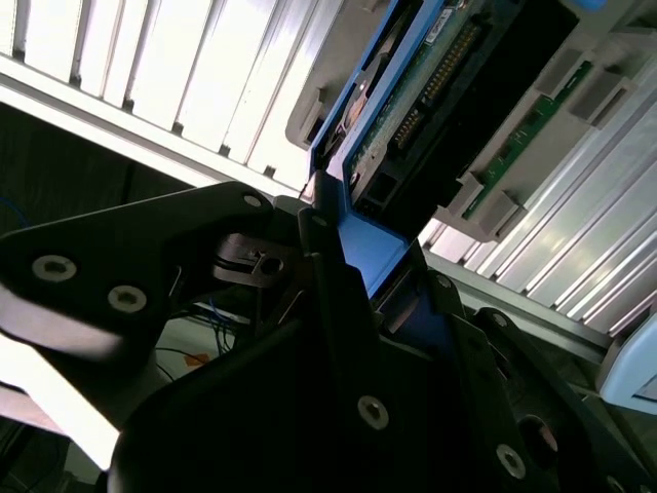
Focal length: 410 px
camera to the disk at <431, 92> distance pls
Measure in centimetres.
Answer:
11.3 cm
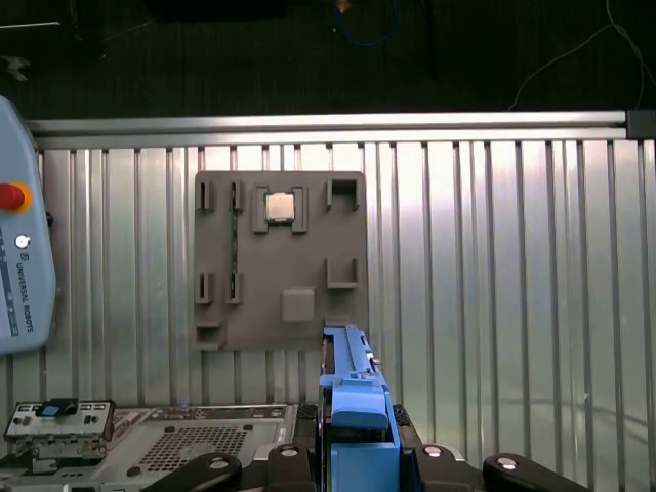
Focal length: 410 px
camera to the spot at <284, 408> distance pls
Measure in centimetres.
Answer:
47.8 cm
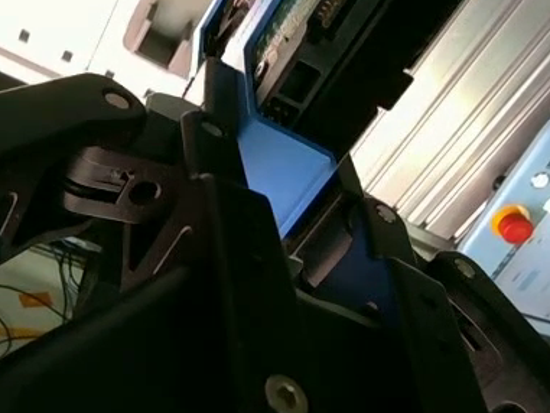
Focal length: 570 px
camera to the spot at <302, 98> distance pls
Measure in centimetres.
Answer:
13.1 cm
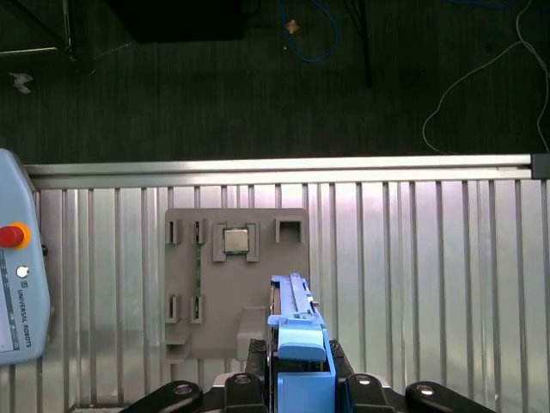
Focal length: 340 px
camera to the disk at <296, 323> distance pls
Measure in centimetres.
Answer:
13.5 cm
